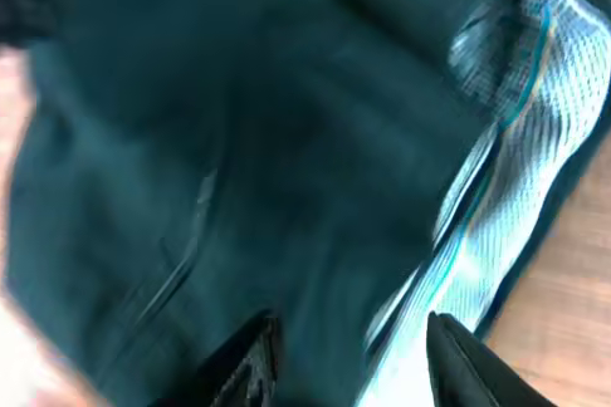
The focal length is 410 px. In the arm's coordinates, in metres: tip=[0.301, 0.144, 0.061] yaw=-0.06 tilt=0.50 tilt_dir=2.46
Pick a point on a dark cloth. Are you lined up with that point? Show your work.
Dark cloth: pixel (208, 145)
Going straight down, the gripper lands at: (426, 249)
Offset right in the image ≈ -0.111 m
Offset up in the image ≈ 0.035 m
Image right, in the arm's axes = (cos(yaw), sin(yaw)) = (cos(-0.06), sin(-0.06)) = (0.998, -0.060)
Image up, in the arm's axes = (-sin(yaw), cos(yaw)) = (0.060, 0.998)
Move = offset right × image right + offset up × image up = -0.111 × (0.998, -0.060) + 0.035 × (0.060, 0.998) = (-0.109, 0.042) m
Target = tip + move = (0.301, 0.144) + (-0.109, 0.042) = (0.192, 0.186) m
Length of the move = √((-0.109)² + 0.042²) = 0.117 m
Lined up (within 0.02 m)? 0.117 ≥ 0.02, so no
